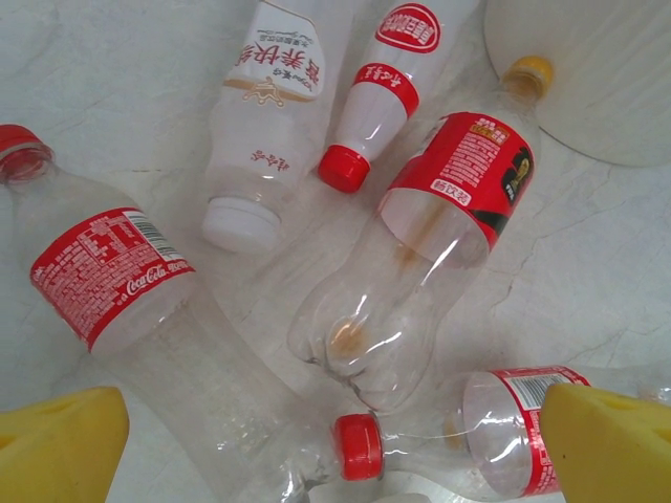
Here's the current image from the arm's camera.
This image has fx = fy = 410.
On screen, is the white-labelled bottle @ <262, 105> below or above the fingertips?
Above
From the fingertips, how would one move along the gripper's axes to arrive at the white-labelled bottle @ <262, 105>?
Left: 35 millimeters, then up: 48 millimeters, then forward: 159 millimeters
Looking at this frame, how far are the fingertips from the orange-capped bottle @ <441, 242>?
142 millimeters
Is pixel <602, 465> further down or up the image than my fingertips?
Down
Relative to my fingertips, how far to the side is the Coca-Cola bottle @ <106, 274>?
Left: 98 millimeters
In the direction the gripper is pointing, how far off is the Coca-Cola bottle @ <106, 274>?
89 millimeters
